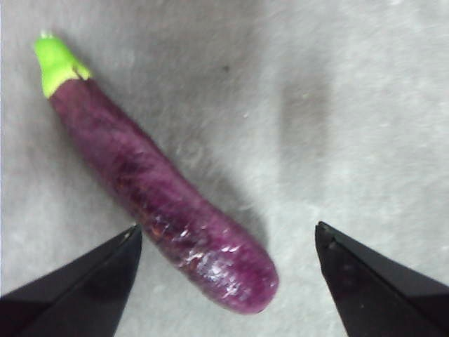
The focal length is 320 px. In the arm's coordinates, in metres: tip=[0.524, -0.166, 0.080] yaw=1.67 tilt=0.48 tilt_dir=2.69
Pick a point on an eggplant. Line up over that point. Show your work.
Eggplant: at (158, 190)
Spot straight below the gripper: (218, 227)
Offset right in the picture ≈ -0.028 m
Offset up in the picture ≈ 0.018 m
Picture right, in the arm's axes = (cos(yaw), sin(yaw)) = (cos(1.67), sin(1.67)) = (-0.099, 0.995)
Picture up, in the arm's axes = (-sin(yaw), cos(yaw)) = (-0.995, -0.099)
Move = offset right * picture right + offset up * picture up = -0.028 * (-0.099, 0.995) + 0.018 * (-0.995, -0.099) = (-0.015, -0.030) m
Target = tip + move = (0.524, -0.166) + (-0.015, -0.030) = (0.509, -0.196) m
Length of the move = sqrt((-0.015)^2 + (-0.030)^2) = 0.034 m
Lined up before the move (within 0.02 m)? 0.034 >= 0.02, so no
